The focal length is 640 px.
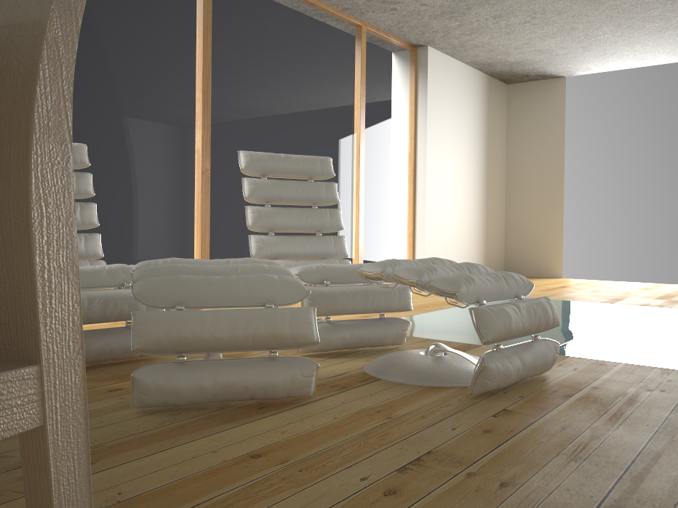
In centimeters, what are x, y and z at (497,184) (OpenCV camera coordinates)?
(199, -88, 808)

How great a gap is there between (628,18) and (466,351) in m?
4.18

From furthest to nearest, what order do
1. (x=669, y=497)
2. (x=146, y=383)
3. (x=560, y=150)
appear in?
(x=560, y=150) > (x=146, y=383) > (x=669, y=497)

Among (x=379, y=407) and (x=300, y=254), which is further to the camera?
(x=300, y=254)

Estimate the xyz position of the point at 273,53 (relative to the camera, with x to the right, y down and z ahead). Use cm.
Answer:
(-50, -154, 491)

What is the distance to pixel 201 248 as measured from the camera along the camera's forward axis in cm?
437

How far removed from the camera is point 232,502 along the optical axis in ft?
4.25

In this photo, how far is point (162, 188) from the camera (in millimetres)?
4116

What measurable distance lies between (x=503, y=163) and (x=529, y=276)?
4.83 ft

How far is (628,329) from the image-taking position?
3.72 meters

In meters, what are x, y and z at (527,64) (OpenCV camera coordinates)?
(2.12, -2.14, 7.23)

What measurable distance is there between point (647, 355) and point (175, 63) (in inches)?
127

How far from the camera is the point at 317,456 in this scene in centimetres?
156

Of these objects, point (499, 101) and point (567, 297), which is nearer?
point (567, 297)

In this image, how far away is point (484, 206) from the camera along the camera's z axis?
7.78 m

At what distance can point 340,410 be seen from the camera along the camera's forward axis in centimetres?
197

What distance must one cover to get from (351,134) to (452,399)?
3.97m

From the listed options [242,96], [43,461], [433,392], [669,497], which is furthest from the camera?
[242,96]

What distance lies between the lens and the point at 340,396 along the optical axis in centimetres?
213

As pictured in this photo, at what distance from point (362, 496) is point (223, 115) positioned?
3.61 meters

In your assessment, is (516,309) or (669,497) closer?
(669,497)

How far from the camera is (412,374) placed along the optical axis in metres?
2.35

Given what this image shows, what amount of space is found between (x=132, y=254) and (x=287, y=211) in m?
1.16
